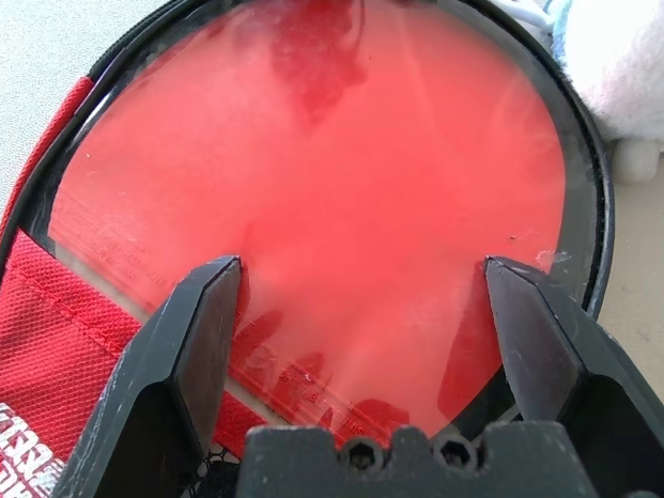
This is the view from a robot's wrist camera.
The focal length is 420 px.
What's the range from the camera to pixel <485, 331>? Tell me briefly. Looks like 12.6 centimeters.
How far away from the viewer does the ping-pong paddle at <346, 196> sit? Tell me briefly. The depth is 13.8 centimeters.
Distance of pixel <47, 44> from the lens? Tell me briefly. I'd estimate 16.7 centimeters.
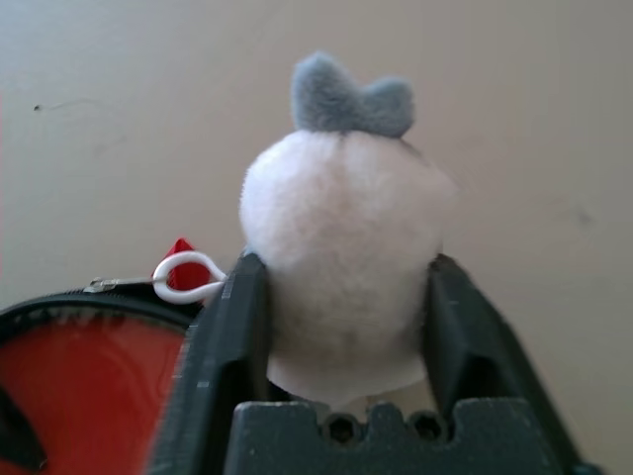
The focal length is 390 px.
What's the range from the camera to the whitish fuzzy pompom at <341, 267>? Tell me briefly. Looks like 10.8 centimeters.
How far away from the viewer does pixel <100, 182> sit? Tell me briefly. The depth is 22.1 centimeters.
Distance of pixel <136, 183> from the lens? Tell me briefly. I'd estimate 21.6 centimeters.
